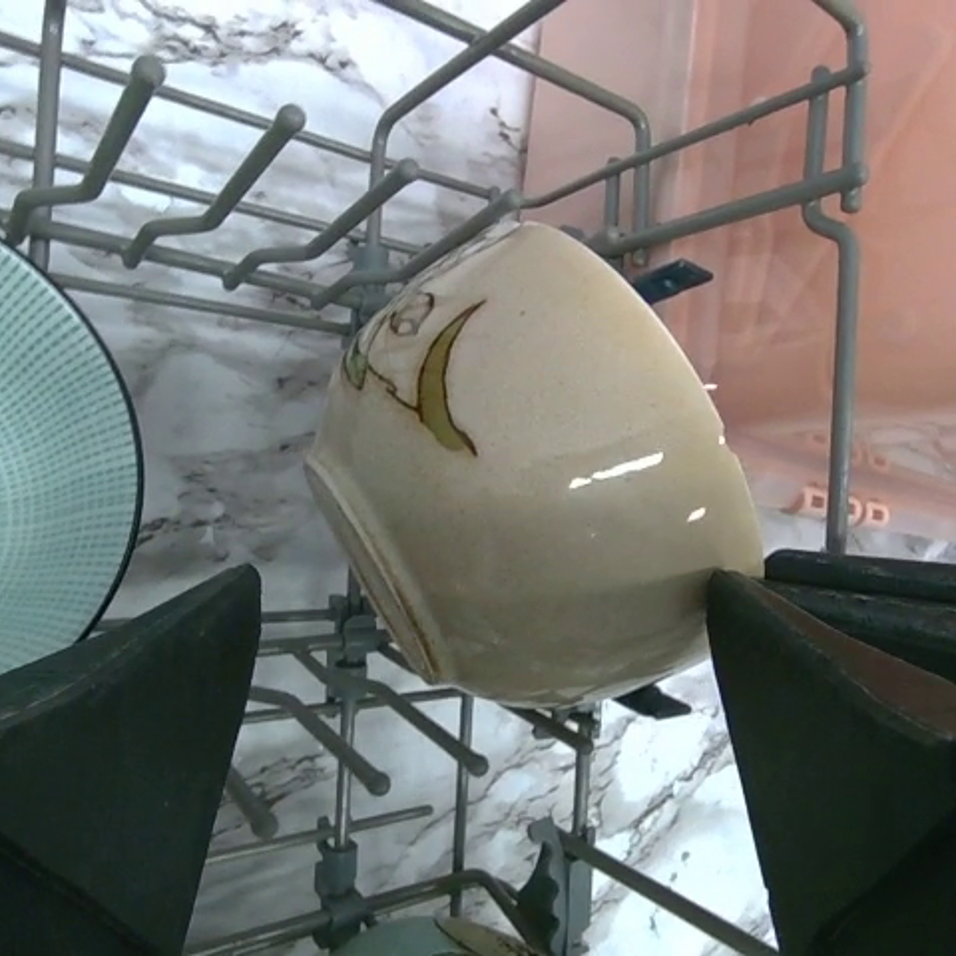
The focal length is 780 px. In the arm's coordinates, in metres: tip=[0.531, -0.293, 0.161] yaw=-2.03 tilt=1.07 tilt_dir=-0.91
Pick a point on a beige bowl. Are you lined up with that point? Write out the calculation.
Beige bowl: pixel (526, 478)
Going straight down, the gripper lands at: (483, 586)
Error right in the picture ≈ 0.000 m
Error up in the picture ≈ 0.020 m
Picture right, in the arm's axes = (cos(yaw), sin(yaw)) = (cos(-2.03), sin(-2.03)) = (-0.443, -0.896)
Picture up, in the arm's axes = (-sin(yaw), cos(yaw)) = (0.896, -0.443)
Move = error right · picture right + error up · picture up = 0.000 · (-0.443, -0.896) + 0.020 · (0.896, -0.443) = (0.018, -0.009) m
New position = tip + move = (0.531, -0.293) + (0.018, -0.009) = (0.549, -0.302) m
Length of the move = √(0.018² + (-0.009)²) = 0.02012 m
Lined up (within 0.02 m)? 0.02012 ≥ 0.02, so no
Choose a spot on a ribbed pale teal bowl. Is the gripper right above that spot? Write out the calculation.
Ribbed pale teal bowl: pixel (8, 473)
Going straight down, the gripper lands at: (483, 586)
Error right in the picture ≈ -0.069 m
Error up in the picture ≈ 0.024 m
Picture right, in the arm's axes = (cos(yaw), sin(yaw)) = (cos(-2.03), sin(-2.03)) = (-0.443, -0.896)
Picture up, in the arm's axes = (-sin(yaw), cos(yaw)) = (0.896, -0.443)
Move = error right · picture right + error up · picture up = -0.069 · (-0.443, -0.896) + 0.024 · (0.896, -0.443) = (0.052, 0.051) m
New position = tip + move = (0.531, -0.293) + (0.052, 0.051) = (0.583, -0.242) m
Length of the move = √(0.052² + 0.051²) = 0.073 m
Lined up (within 0.02 m)? 0.073 ≥ 0.02, so no
